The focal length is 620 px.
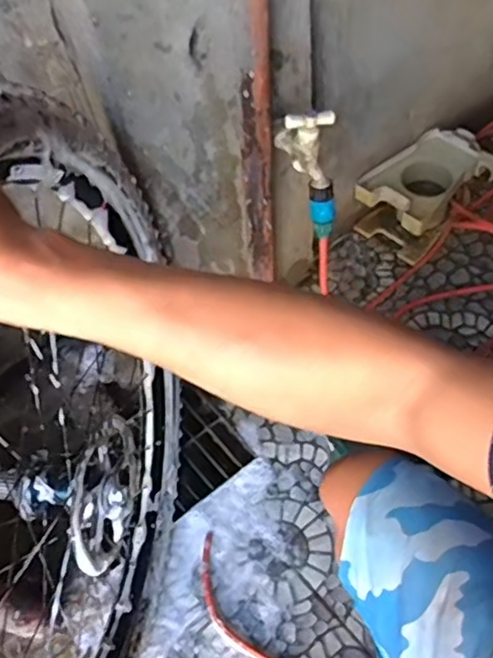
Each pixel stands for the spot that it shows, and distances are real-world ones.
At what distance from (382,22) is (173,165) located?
42.6cm

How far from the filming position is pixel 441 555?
570 mm

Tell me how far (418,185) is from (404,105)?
0.164 meters

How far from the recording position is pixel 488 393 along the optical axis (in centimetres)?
32.1

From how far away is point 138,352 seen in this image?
34.3 cm

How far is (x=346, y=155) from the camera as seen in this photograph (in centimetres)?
112.1

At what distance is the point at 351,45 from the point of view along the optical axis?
0.982 meters

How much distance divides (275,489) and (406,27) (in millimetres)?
770

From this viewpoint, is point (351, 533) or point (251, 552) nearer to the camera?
point (351, 533)

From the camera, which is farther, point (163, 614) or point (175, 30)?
point (163, 614)

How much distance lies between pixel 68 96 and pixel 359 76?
487mm

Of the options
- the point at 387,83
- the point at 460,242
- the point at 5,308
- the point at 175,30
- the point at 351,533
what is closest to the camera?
the point at 5,308

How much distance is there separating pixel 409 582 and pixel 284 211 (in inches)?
25.16

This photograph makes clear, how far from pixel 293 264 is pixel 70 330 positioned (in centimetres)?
83.1

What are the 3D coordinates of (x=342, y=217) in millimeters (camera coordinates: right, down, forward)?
(187, -213, 1227)

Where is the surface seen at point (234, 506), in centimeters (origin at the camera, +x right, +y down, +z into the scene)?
(-2.0, 28.4, 96.2)

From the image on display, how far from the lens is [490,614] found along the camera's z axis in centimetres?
53.0

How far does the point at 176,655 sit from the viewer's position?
83.0cm

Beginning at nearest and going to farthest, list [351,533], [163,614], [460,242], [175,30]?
[351,533]
[175,30]
[163,614]
[460,242]

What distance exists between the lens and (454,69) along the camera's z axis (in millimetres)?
1199

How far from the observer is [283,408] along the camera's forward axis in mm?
358

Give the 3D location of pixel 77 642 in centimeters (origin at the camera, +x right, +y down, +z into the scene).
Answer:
(-24.7, 45.7, 86.0)
